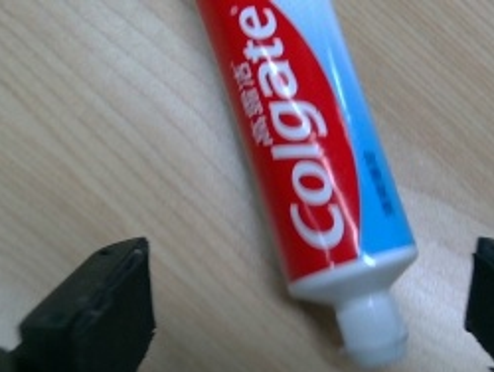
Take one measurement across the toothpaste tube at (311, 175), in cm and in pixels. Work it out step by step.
Physical span ≈ 3.4 cm
Edge pixels: (262, 192), (382, 153)
Span in the image = √((382 - 262)² + (192 - 153)²) = 126 px
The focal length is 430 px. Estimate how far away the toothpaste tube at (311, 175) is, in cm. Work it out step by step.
Distance from the camera = focal length · physical span / span in the image = 430 · 3.4 / 126 = 11.6 cm
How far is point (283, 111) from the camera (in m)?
0.114
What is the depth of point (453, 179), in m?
0.147
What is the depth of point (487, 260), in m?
0.083
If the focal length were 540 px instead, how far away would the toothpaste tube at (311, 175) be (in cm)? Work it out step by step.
Distance from the camera = focal length · physical span / span in the image = 540 · 3.4 / 126 = 14.6 cm
